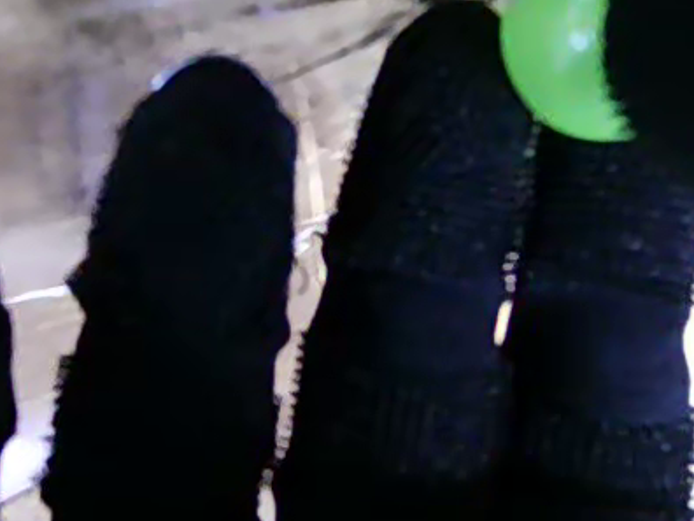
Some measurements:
From the lens, the green candy at pixel <558, 27> is about 8.9 centimeters away.
The distance from the camera to the spot at <209, 213> is 8.5 centimeters.
From the lens, the spot at <680, 109> is about 7.4 centimeters away.
The z-distance from the camera to the spot at <56, 65> is 9.0 centimeters.
Seen from the camera, the spot at <134, 234> lies at a depth of 8.6 centimeters.
The z-distance from the camera to the spot at <235, 7> is 9.0 centimeters.
Relative to the camera, the spot at <188, 348> sits at a depth of 8.8 centimeters.
The image puts the spot at <668, 262> at a depth of 10.8 centimeters.
